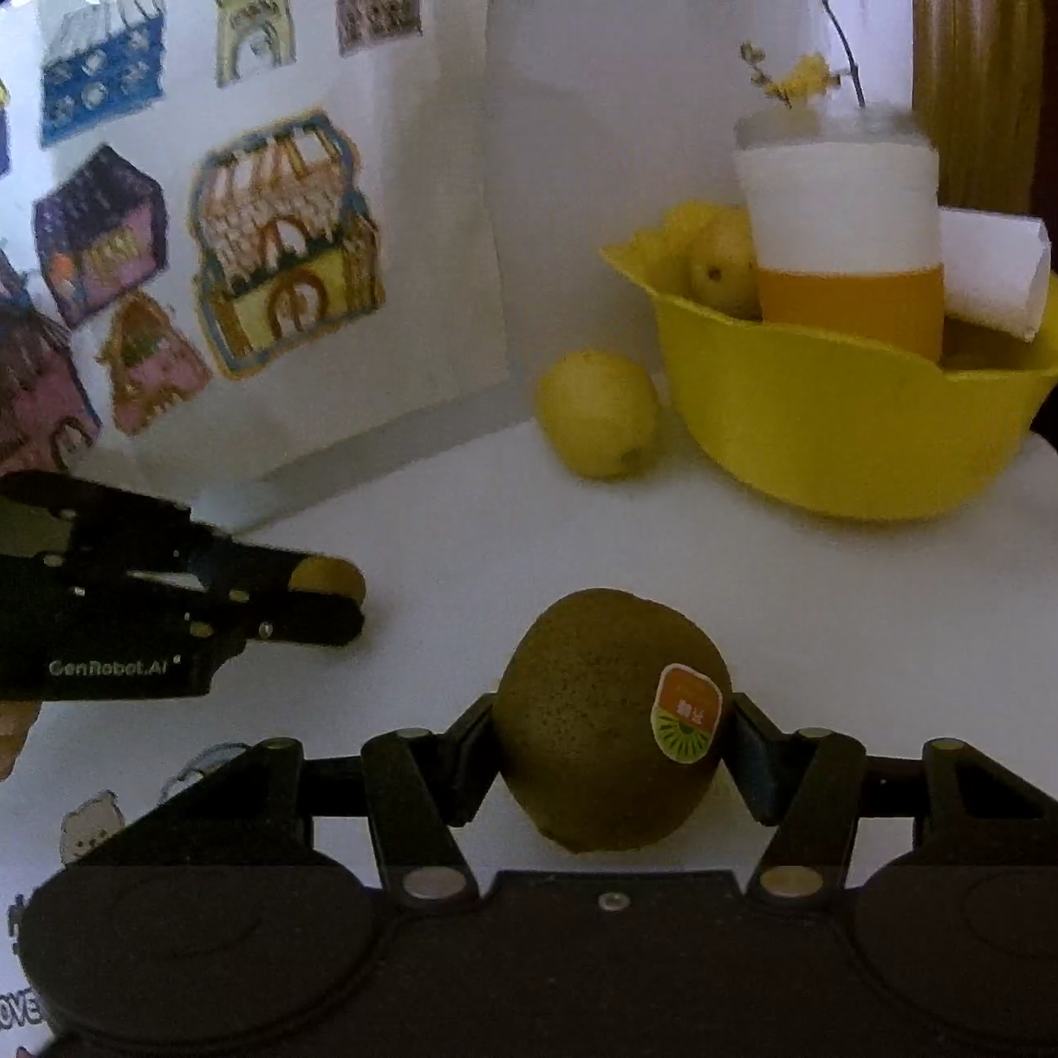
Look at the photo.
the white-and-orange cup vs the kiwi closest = kiwi
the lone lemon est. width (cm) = 5.6
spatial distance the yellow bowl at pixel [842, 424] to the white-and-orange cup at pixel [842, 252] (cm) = 6.5
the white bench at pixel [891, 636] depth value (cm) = 20.2
